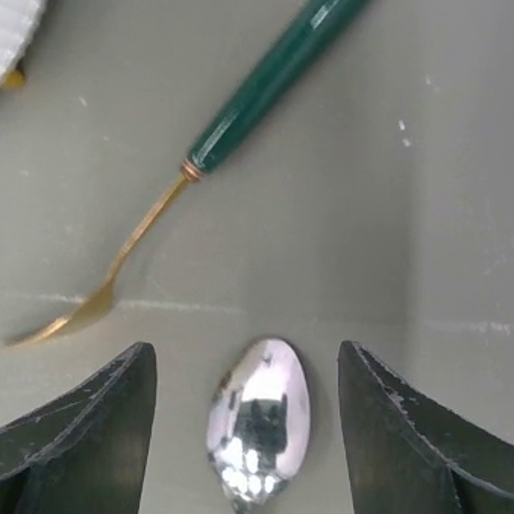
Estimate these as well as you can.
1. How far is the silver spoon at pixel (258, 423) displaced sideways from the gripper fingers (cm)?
Right 0.3 centimetres
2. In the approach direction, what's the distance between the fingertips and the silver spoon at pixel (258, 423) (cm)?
About 0.9 centimetres
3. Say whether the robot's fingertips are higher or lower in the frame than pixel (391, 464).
Higher
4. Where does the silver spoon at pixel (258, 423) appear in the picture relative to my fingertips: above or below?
Below
